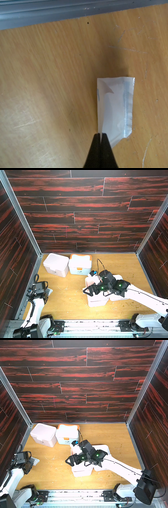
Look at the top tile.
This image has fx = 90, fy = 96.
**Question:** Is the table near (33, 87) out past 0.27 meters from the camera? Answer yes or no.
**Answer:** No.

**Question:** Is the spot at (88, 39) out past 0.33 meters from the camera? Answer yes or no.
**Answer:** No.

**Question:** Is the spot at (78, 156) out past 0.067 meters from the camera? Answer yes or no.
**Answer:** Yes.

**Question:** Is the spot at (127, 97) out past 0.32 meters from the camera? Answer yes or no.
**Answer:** No.

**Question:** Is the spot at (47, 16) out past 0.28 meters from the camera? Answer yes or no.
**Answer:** No.

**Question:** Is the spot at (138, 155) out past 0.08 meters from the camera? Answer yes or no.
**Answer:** Yes.

